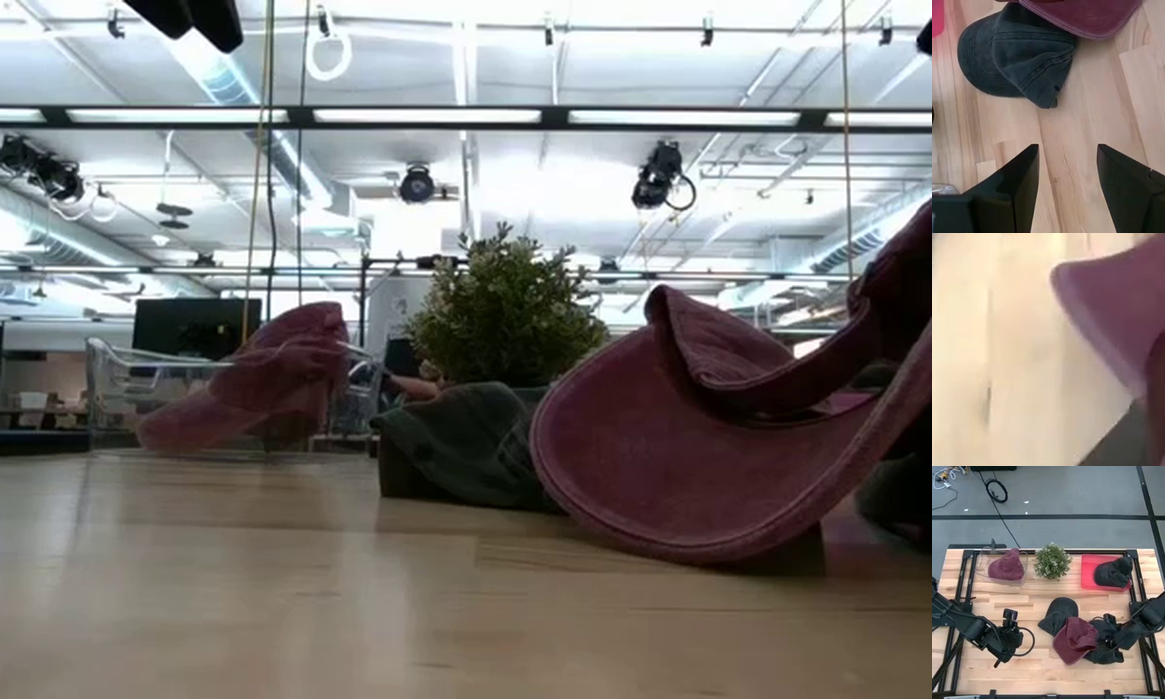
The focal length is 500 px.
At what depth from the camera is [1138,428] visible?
0.305 feet

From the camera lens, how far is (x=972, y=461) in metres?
0.31

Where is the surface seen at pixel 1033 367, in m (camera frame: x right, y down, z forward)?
(-0.008, 0.011, 0.316)

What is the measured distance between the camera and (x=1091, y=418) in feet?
0.96

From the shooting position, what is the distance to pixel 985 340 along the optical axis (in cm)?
33.4

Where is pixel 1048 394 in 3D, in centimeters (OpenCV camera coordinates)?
(0.1, 2.7, 30.7)

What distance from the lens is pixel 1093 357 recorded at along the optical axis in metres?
0.30

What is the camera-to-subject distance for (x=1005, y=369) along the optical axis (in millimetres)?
322

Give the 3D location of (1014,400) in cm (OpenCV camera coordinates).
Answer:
(-1.9, 3.1, 31.5)

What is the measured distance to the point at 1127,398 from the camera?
288 mm

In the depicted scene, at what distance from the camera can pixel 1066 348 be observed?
31.1cm

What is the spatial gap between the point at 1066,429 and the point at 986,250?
137 millimetres

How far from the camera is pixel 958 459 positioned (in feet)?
1.04
